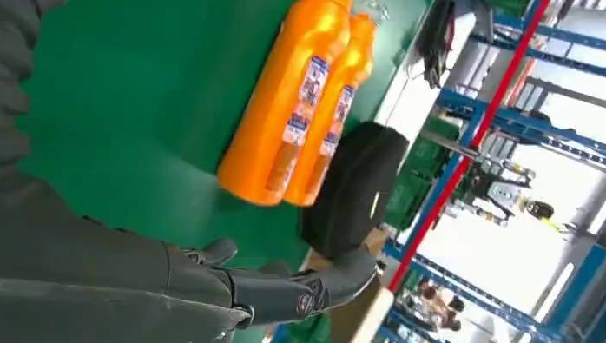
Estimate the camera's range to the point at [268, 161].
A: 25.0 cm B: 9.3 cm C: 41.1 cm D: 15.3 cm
C
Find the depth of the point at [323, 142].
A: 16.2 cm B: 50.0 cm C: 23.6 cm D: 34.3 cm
B
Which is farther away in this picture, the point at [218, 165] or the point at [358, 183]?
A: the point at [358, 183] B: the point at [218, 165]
A
